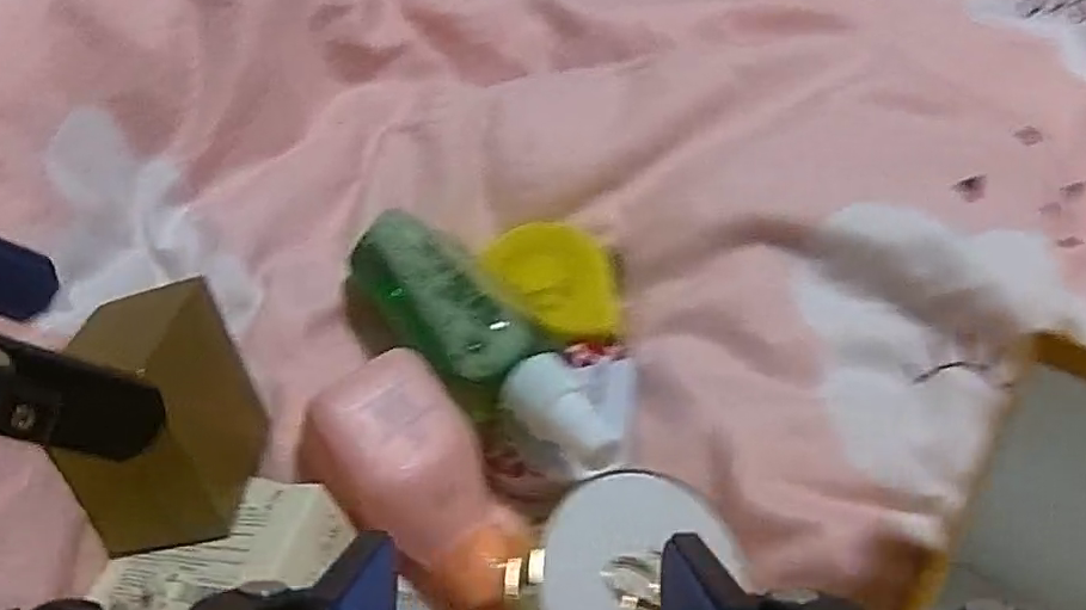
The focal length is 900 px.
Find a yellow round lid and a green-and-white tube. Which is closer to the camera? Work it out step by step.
Yellow round lid: pixel (559, 277), depth ≈ 33.0 cm
Green-and-white tube: pixel (464, 313), depth ≈ 27.8 cm
Depths: 27.8 < 33.0
Closer: green-and-white tube
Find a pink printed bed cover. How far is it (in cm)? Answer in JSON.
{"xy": [786, 74], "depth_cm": 37.3}
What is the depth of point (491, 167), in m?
0.36
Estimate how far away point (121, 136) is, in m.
0.31
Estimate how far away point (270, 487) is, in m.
0.26
